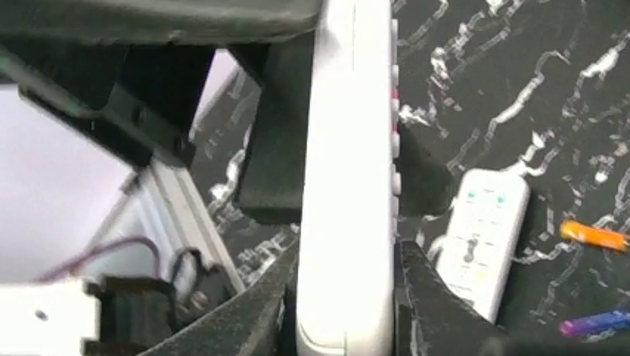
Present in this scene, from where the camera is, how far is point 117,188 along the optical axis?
835 mm

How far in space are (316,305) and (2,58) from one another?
9.6 centimetres

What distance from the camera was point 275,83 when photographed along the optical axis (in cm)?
23.5

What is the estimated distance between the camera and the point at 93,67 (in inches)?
6.60

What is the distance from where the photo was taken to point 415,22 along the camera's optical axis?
1.894 ft

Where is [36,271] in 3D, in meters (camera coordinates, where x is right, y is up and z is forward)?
(-0.351, -0.118, 0.852)

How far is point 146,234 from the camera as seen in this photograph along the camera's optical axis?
779 millimetres

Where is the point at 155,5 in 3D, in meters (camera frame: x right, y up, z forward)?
(-0.028, 0.031, 0.119)

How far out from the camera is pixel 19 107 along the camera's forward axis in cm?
71.7

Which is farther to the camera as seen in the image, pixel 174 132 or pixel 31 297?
pixel 31 297

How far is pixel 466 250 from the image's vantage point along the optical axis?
43.4 cm

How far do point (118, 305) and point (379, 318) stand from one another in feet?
1.400

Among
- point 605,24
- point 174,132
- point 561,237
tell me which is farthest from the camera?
point 605,24

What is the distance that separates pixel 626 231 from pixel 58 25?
14.04 inches

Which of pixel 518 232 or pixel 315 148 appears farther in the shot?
pixel 518 232

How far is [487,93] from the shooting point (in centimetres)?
49.4

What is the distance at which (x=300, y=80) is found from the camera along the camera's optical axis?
0.228 meters

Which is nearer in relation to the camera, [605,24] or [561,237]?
[561,237]

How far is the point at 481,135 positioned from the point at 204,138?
1.227 ft

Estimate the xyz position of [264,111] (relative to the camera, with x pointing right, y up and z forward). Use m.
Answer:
(-0.017, 0.024, 0.232)

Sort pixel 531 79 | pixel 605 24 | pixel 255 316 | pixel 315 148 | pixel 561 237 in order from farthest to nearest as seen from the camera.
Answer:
pixel 531 79
pixel 605 24
pixel 561 237
pixel 315 148
pixel 255 316

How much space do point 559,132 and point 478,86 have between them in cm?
8.7

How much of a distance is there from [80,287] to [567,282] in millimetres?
347
